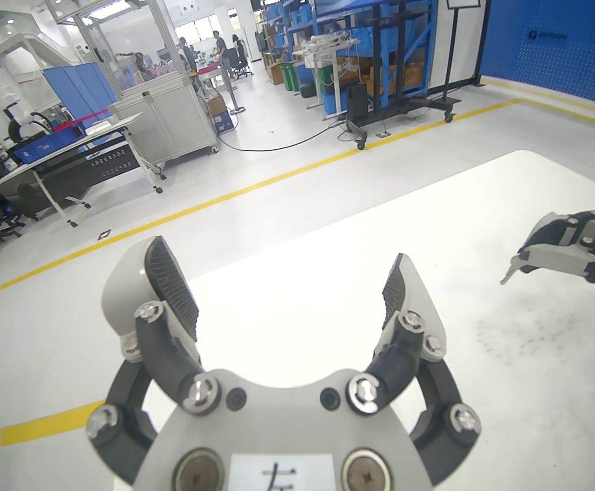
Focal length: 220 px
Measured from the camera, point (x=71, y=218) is 259.5 cm away.
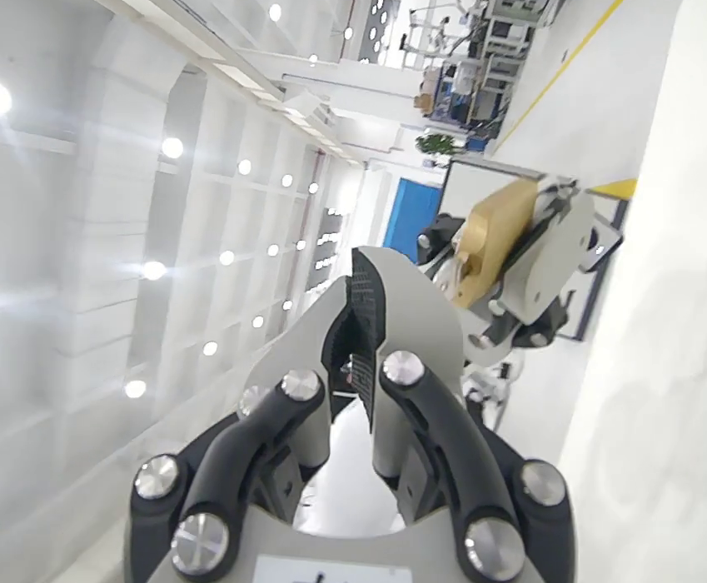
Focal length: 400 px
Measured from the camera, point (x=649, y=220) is 39.3 cm away.
